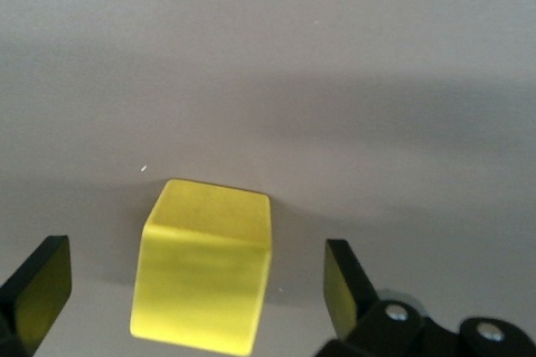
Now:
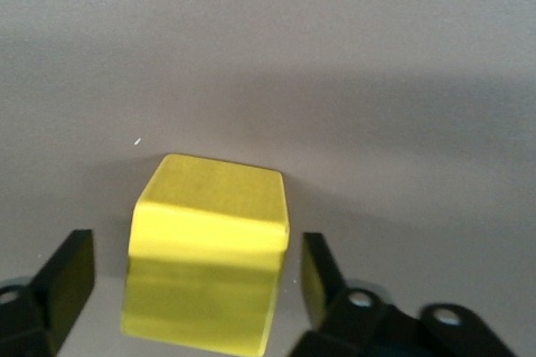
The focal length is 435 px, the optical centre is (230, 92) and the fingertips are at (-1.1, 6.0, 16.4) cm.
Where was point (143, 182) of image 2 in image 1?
[149, 206]
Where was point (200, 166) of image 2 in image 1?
[198, 191]
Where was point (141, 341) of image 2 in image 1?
[148, 342]
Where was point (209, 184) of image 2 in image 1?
[206, 208]
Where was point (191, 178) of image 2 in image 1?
[191, 203]
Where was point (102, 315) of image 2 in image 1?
[111, 318]
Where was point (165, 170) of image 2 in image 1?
[168, 195]
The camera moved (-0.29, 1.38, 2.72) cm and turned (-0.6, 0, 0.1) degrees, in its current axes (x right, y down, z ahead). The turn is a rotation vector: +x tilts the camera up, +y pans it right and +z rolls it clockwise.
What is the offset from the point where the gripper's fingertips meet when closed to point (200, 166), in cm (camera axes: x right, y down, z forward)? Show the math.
In image 1: (198, 191)
Lens distortion: small
Without the rotation = (198, 191) rotated by (0.6, 0, -0.1) degrees = (198, 186)
Disparity in y = 186 − 166 = 20 px
Pixels from centre = 186 − 92 = 94 px
Depth = (focal length × move down − pixels from centre × move ahead) / disparity = (435 × 1.38 − 94 × 2.72) / 20 = (600.3 − 255.68) / 20 = 344.62 / 20 = 17.2 cm
Right of the camera = (x − centre x) × depth / focal length = (200 − 230) × 17.2 / 435 = -1.2 cm
Down from the camera = (y − centre y) × depth / focal length = (166 − 92) × 17.2 / 435 = 2.9 cm
Offset = (right, down, depth) − fingertips = (-1.2, 2.9, 17.2) − (-1.1, 6.0, 16.4) = (-0.1, -3.1, 0.8) cm
Between the fingers? no
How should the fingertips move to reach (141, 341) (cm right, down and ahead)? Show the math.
In image 1: (148, 342)
Lens distortion: small
Without the rotation = (148, 342) rotated by (0.6, 0, -0.1) degrees = (149, 336)
Disparity in x = 149 − 141 = 8 px, too small to triangulate
Depth by eye ≈ 19.9 cm
Right of the camera ≈ -4.1 cm
Down from the camera ≈ 11.6 cm
Offset = (right, down, depth) − fingertips = (-4.1, 11.6, 19.9) − (-1.1, 6.0, 16.4) = (-3.0, 5.6, 3.5) cm
Between the fingers? no
